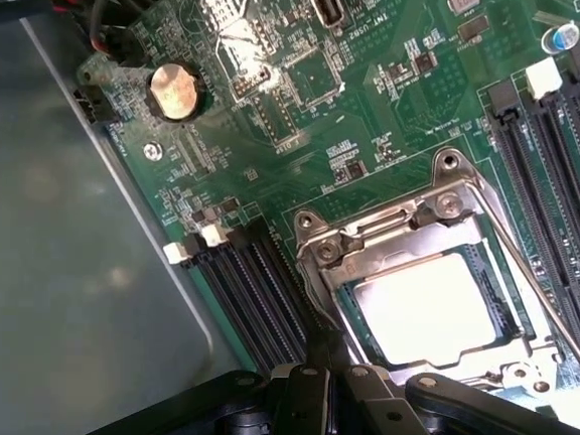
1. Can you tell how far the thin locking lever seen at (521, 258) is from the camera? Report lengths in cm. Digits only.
13.1
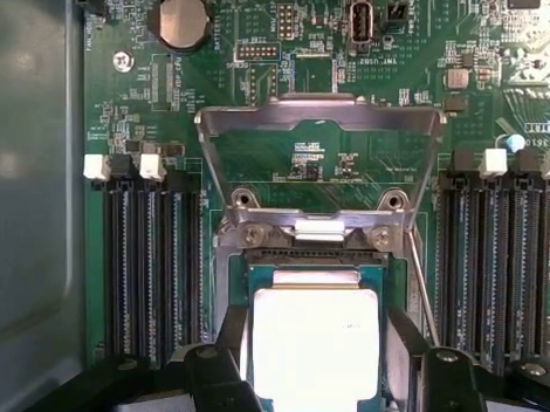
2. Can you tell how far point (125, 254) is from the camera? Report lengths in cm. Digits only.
17.7
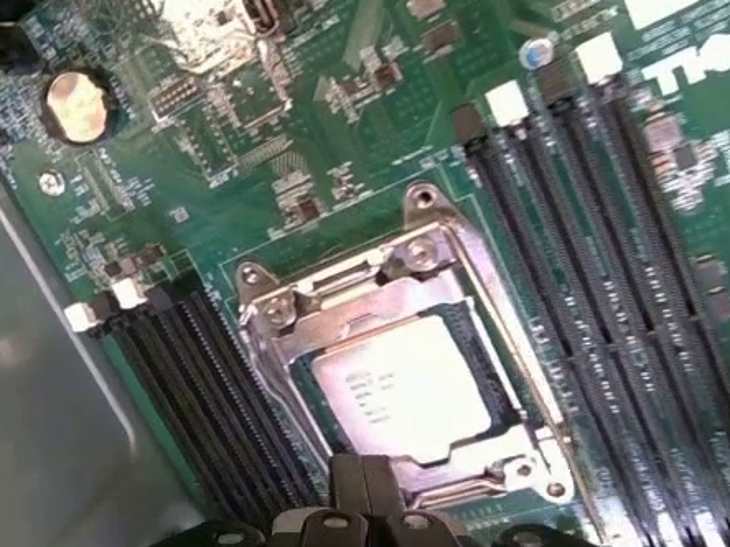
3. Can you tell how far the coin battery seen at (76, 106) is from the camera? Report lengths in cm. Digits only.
18.0
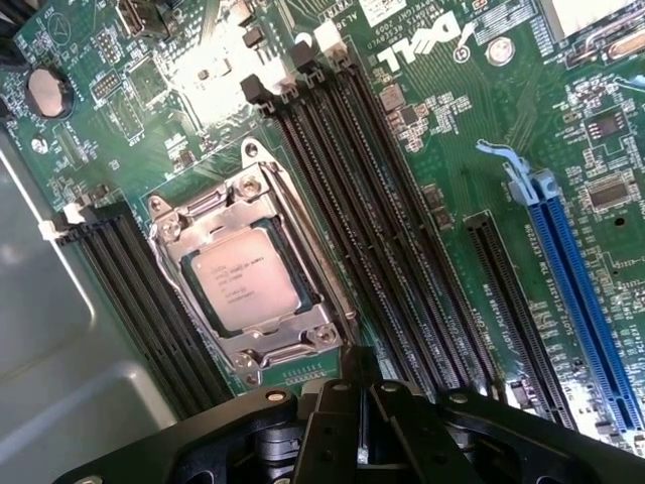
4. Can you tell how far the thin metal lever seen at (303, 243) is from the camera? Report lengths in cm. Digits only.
15.8
